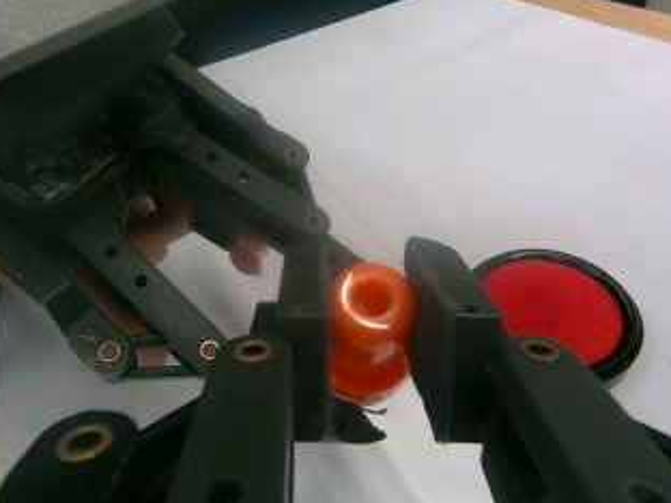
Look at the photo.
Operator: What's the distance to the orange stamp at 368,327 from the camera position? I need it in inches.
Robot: 3.6 inches.
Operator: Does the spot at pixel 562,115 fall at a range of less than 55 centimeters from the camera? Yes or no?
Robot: Yes.
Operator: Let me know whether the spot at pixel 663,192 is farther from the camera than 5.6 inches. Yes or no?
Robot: Yes.
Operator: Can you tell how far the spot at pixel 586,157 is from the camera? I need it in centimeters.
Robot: 27.5 centimeters.
